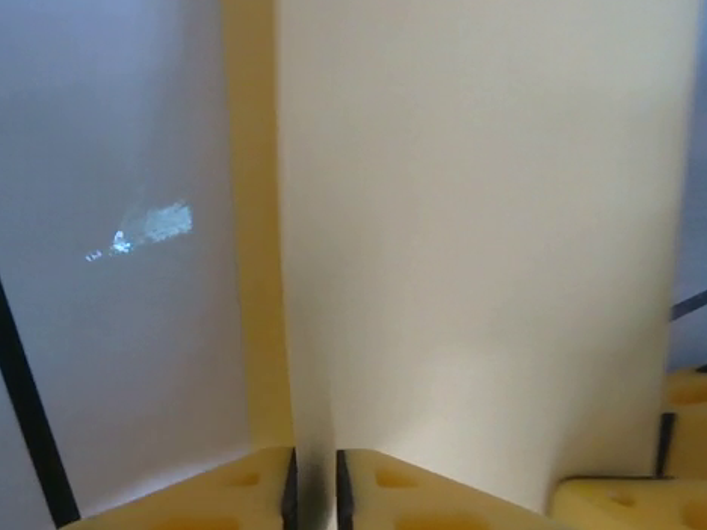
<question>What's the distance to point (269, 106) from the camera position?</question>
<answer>Close to 9.0 cm.</answer>
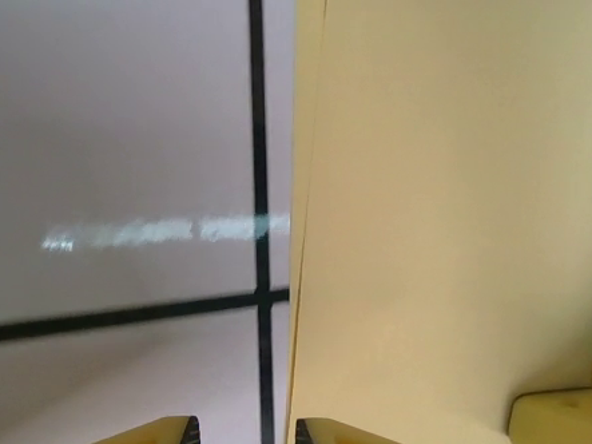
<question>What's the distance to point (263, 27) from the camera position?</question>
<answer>Close to 12.0 cm.</answer>
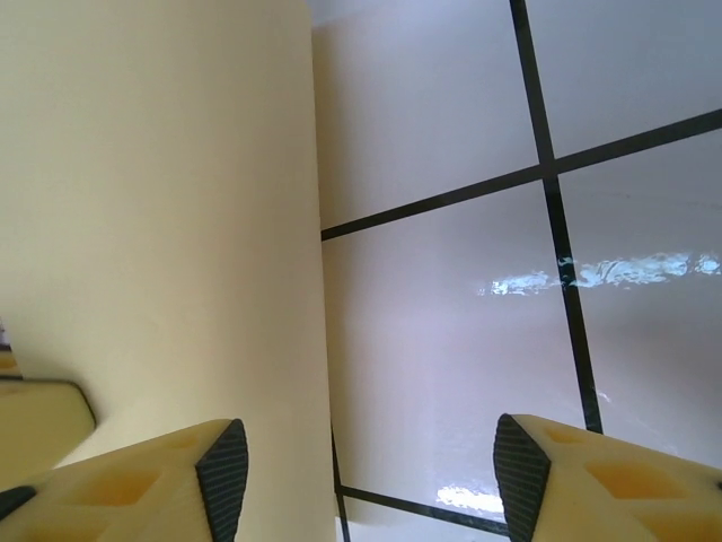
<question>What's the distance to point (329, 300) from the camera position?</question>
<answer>Close to 17.2 cm.</answer>
